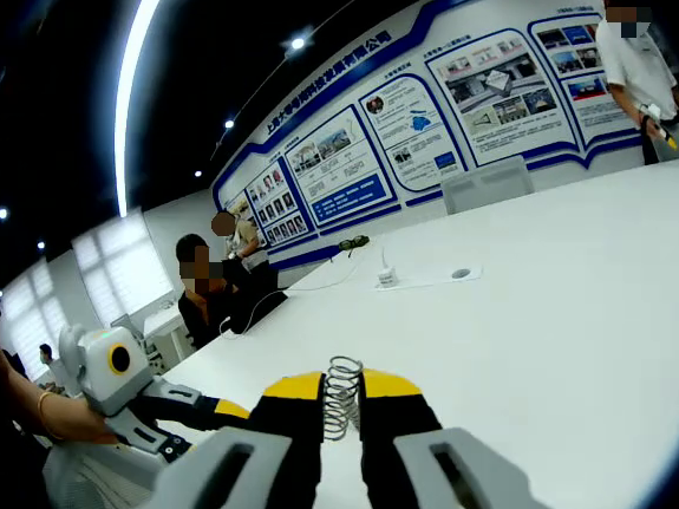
Q: How far back from the lens is the wall posters seen at (458, 91)?
1. 1.54 metres
2. 2.31 metres
A: 1.
Q: Along the viewing direction, how far away is the spot at (221, 147)?
1. 2.35 metres
2. 3.72 metres
A: 2.
Q: Is the spot at (214, 334) nearer to the point the photo was taken from than the spot at (351, 209)?
1. No
2. Yes
A: 2.
Q: Depth reading at the spot at (338, 221)?
1. 1.54 metres
2. 2.93 metres
A: 2.
